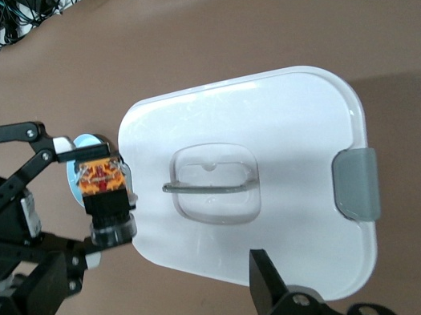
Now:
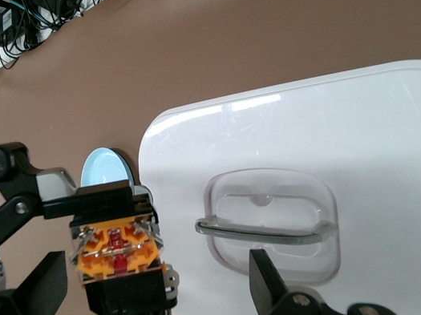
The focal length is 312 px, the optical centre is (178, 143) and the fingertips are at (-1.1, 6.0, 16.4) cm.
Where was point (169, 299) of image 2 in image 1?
[131, 205]
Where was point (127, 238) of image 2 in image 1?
[106, 171]
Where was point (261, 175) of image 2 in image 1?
[209, 148]
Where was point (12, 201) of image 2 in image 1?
[40, 153]
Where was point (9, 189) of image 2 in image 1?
[37, 146]
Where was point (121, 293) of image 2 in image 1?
[103, 201]
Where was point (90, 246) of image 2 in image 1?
[85, 176]
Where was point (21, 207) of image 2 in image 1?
[45, 156]
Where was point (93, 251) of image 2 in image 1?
[87, 178]
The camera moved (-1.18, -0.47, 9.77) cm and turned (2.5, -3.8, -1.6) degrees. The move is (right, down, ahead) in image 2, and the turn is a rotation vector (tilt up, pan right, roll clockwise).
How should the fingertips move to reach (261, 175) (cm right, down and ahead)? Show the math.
In image 1: (209, 148)
Lens distortion: small
Corrected for the turn = (209, 148) rotated by (-2.5, 3.8, 1.6) degrees = (230, 163)
Disparity in x = 230 - 261 = -31 px
Pixels from centre = 230 - 178 = 52 px
Depth = (focal length * move right - pixels from centre * move ahead) / disparity = (312 * (-1.18) - 52 * 9.77) / (-31) = (-368.16 - 508.04) / (-31) = -876.2 / (-31) = 28.3 cm
Right of the camera = (x - centre x) * depth / focal length = (261 - 178) * 28.3 / 312 = 7.5 cm
Down from the camera = (y - centre y) * depth / focal length = (175 - 143) * 28.3 / 312 = 2.9 cm
From the fingertips = (right, down, depth) - fingertips = (7.5, 2.9, 28.3) - (-1.1, 6.0, 16.4) = (8.6, -3.1, 11.9) cm
Would closing now pinch that exact spot? no
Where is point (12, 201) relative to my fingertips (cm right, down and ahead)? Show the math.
In image 1: (40, 153)
Lens distortion: small
Corrected for the turn = (40, 153) rotated by (-2.5, 3.8, 1.6) degrees = (63, 163)
Disparity in x = 63 - 12 = 51 px
Pixels from centre = 63 - 178 = -115 px
Depth = (focal length * move right - pixels from centre * move ahead) / disparity = (312 * (-1.18) - (-115) * 9.77) / 51 = (-368.16 - (-1123.55)) / 51 = 755.39 / 51 = 14.8 cm
Right of the camera = (x - centre x) * depth / focal length = (12 - 178) * 14.8 / 312 = -7.9 cm
Down from the camera = (y - centre y) * depth / focal length = (201 - 143) * 14.8 / 312 = 2.8 cm
From the fingertips = (right, down, depth) - fingertips = (-7.9, 2.8, 14.8) - (-1.1, 6.0, 16.4) = (-6.8, -3.2, -1.6) cm
Would closing now pinch that exact spot? no
